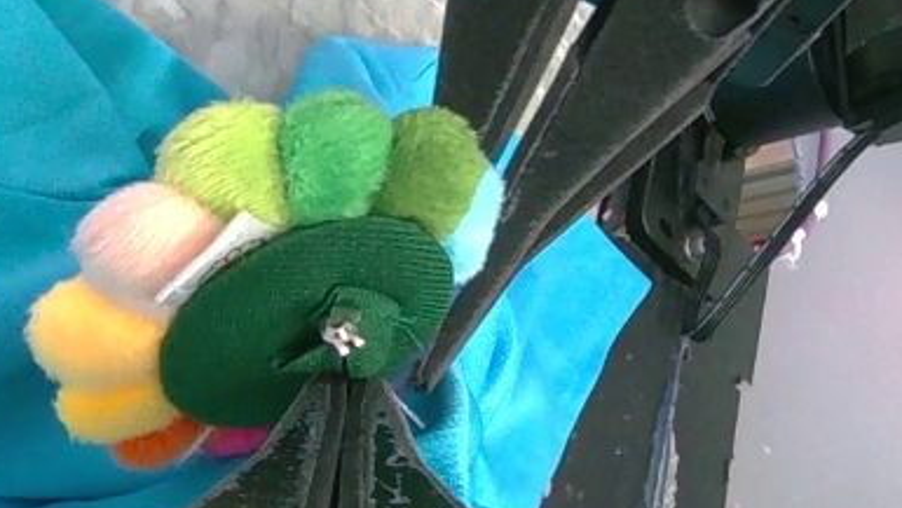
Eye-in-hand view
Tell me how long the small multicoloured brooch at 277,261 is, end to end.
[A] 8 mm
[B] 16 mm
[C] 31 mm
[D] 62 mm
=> D
